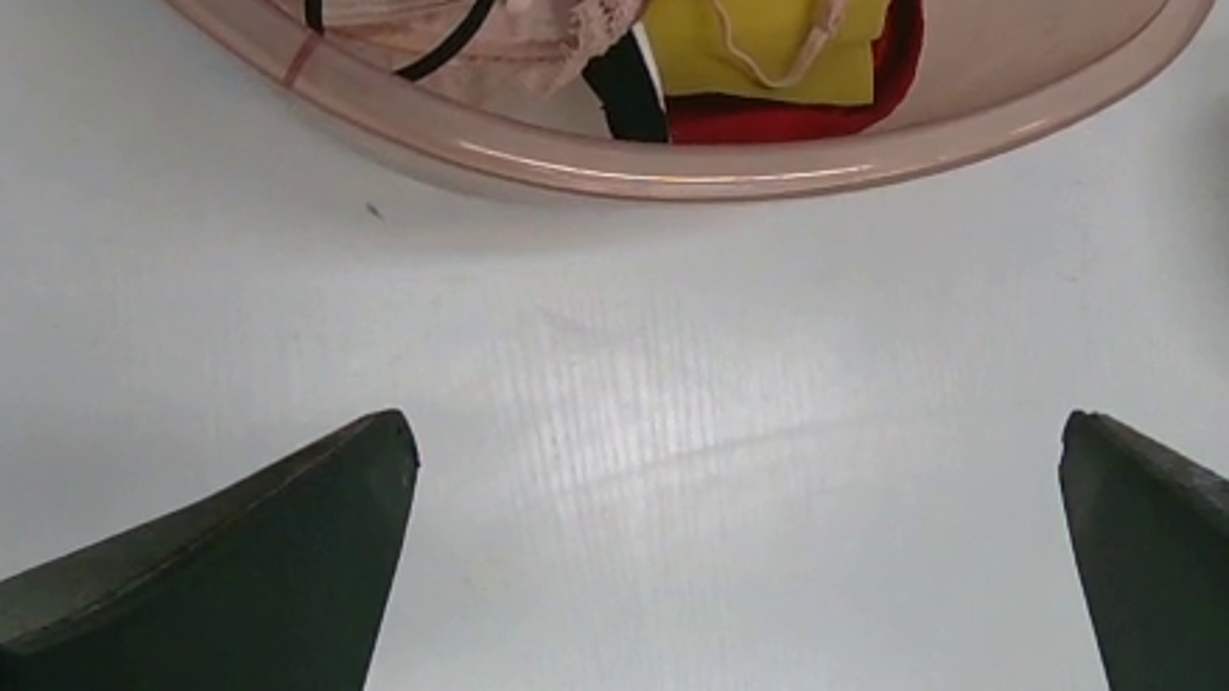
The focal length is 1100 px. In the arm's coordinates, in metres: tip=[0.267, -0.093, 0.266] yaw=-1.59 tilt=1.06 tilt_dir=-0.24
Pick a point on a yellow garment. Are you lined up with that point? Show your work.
Yellow garment: at (782, 9)
Going straight down, the gripper lands at: (484, 446)
Error right in the image ≈ 0.078 m
Error up in the image ≈ 0.138 m
Image right, in the arm's axes = (cos(yaw), sin(yaw)) = (cos(-1.59), sin(-1.59)) = (-0.019, -1.000)
Image up, in the arm's axes = (-sin(yaw), cos(yaw)) = (1.000, -0.019)
Move = error right × image right + error up × image up = 0.078 × (-0.019, -1.000) + 0.138 × (1.000, -0.019) = (0.137, -0.081) m
Goal = tip + move = (0.267, -0.093) + (0.137, -0.081) = (0.404, -0.174) m
Length of the move = √(0.137² + (-0.081)²) = 0.159 m
Lined up (within 0.02 m)? 0.159 ≥ 0.02, so no
